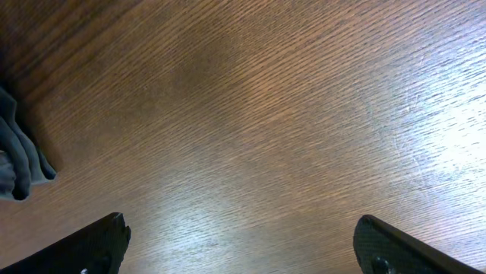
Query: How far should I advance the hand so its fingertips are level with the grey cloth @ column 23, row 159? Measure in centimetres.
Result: About 11.8 cm along the axis.
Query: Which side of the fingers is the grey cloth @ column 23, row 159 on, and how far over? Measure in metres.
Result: 0.197 m left, more or less.
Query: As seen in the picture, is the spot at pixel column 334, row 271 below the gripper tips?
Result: Yes.
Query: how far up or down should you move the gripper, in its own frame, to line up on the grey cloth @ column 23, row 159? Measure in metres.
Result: Shift 0.039 m down.
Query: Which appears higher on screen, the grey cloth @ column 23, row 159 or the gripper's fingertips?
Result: The grey cloth @ column 23, row 159 is higher in the shot.
